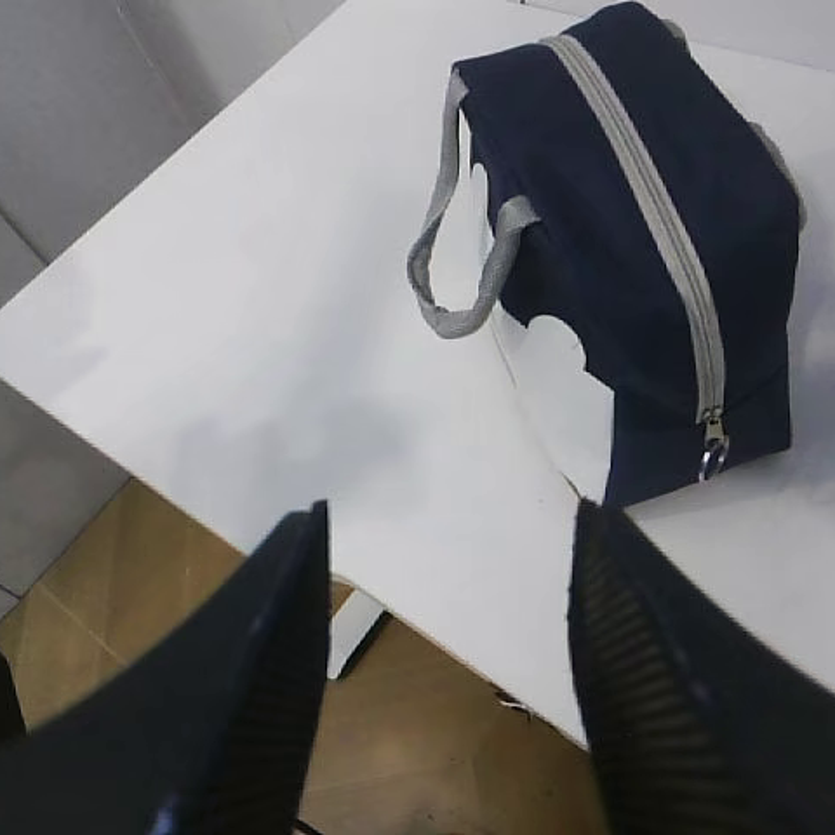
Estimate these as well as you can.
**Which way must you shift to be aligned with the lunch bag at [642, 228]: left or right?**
Going by the photo, right.

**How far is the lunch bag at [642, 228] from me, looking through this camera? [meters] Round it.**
It's 0.40 m away.

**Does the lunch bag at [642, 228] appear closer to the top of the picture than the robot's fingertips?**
Yes.

